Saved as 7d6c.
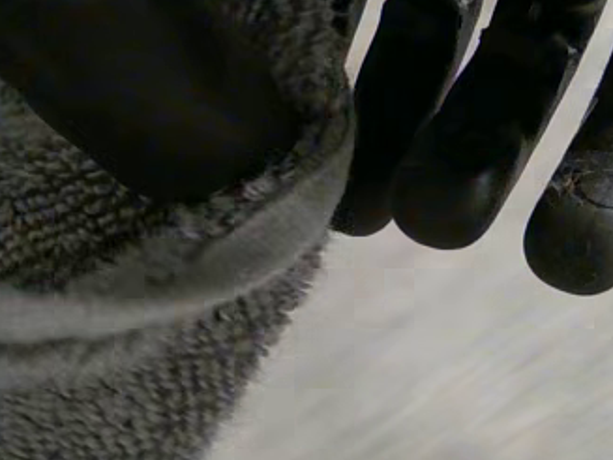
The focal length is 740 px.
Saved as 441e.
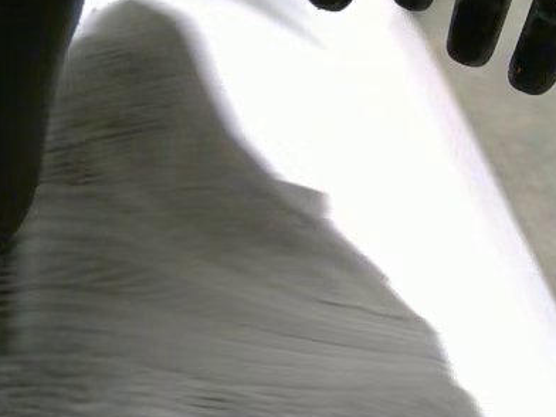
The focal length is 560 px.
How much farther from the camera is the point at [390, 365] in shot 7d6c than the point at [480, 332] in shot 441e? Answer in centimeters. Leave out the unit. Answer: 8.9
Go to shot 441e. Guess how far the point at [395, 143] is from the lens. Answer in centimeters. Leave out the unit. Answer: 52.0
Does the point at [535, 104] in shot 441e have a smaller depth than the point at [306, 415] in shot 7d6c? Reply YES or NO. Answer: NO.
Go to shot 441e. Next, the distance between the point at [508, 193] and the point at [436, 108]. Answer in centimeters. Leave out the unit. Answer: 14.3
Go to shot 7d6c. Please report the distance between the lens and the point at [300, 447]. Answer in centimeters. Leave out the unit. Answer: 50.3
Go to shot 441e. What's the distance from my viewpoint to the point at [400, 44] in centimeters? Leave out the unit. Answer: 72.3
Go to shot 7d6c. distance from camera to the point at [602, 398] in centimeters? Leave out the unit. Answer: 52.2
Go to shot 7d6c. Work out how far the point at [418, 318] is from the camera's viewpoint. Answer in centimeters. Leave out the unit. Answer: 54.0
